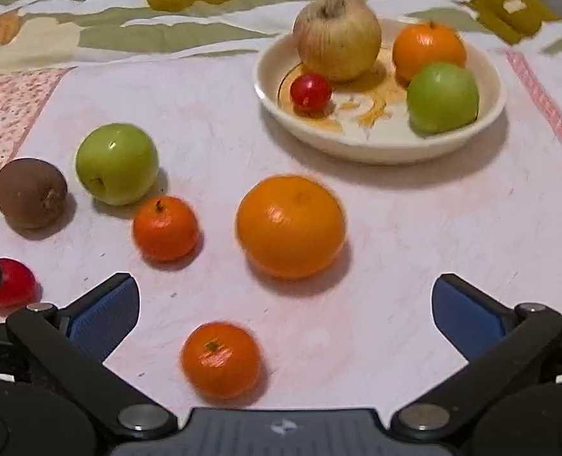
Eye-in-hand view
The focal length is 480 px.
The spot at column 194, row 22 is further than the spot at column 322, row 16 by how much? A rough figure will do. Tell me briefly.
Roughly 510 mm.

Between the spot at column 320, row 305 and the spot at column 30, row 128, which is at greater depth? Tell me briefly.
The spot at column 30, row 128, it's more distant.

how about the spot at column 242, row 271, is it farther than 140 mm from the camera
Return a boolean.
True

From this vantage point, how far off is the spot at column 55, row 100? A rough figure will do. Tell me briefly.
Around 411 mm.

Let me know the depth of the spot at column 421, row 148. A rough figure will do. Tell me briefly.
Roughly 284 mm.

